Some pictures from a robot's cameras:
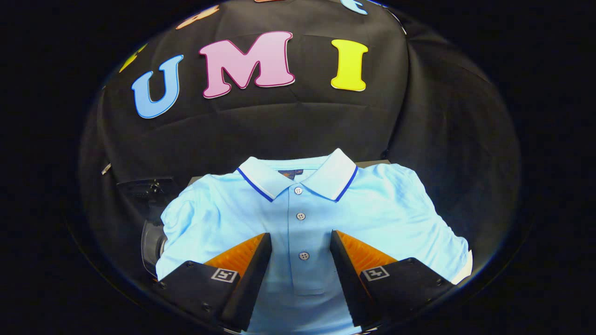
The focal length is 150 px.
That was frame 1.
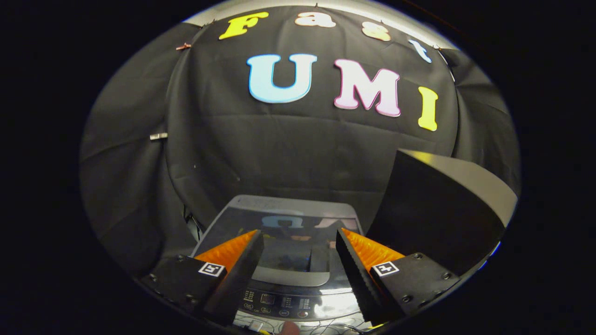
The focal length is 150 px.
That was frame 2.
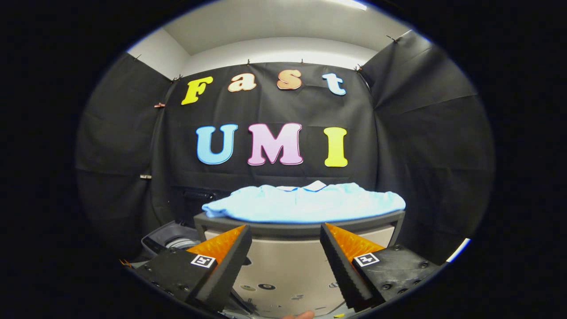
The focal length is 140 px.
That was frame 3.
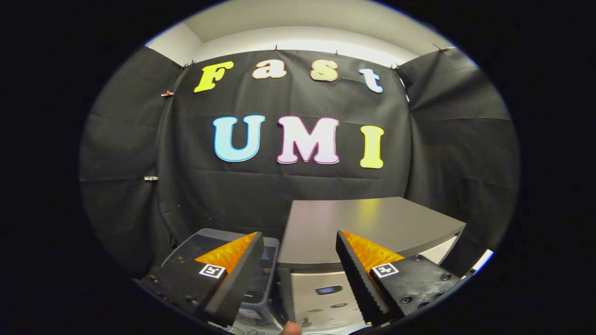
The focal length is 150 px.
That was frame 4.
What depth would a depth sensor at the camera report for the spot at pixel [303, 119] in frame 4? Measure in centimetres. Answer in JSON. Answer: {"result_cm": 102.5}
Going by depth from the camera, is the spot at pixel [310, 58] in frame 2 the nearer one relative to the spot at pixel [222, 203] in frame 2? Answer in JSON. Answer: {"result": true}
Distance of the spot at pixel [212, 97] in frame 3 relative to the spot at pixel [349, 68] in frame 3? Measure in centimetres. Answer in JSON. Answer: {"result_cm": 164.1}
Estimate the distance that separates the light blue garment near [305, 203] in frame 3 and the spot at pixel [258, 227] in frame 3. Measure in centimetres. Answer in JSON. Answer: {"result_cm": 16.7}
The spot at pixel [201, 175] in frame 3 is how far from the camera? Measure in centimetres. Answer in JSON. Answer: {"result_cm": 115.7}
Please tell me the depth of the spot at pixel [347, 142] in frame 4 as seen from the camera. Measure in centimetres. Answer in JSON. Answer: {"result_cm": 105.5}
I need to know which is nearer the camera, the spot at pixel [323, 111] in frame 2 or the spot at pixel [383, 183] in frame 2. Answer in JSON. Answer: {"result": "spot at pixel [323, 111] in frame 2"}
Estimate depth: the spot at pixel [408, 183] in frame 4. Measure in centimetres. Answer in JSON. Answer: {"result_cm": 111.0}
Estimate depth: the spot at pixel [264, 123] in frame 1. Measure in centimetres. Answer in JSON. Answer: {"result_cm": 74.7}
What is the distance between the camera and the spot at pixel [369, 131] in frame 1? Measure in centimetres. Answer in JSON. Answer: {"result_cm": 90.2}
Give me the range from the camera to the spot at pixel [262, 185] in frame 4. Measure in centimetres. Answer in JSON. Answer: {"result_cm": 103.8}
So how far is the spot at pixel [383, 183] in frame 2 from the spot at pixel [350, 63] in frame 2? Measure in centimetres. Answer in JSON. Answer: {"result_cm": 96.8}
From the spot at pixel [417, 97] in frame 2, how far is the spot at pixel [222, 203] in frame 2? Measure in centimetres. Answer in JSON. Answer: {"result_cm": 176.6}
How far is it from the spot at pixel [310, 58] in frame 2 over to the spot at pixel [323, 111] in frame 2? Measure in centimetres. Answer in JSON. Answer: {"result_cm": 42.0}
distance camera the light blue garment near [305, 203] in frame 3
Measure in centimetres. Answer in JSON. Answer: {"result_cm": 38.3}
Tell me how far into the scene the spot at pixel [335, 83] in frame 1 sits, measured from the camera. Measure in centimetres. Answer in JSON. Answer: {"result_cm": 63.7}
